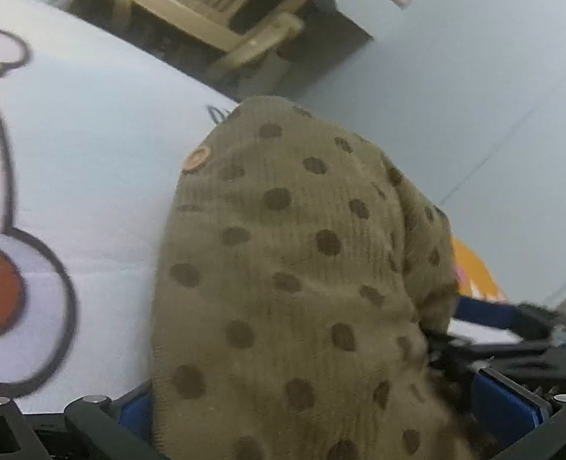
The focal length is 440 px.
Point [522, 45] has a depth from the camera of 96 centimeters.
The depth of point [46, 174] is 17 centimeters.
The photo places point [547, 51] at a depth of 89 centimeters.
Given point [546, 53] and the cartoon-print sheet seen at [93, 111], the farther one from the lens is point [546, 53].
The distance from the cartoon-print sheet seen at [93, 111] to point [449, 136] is 104 centimeters.
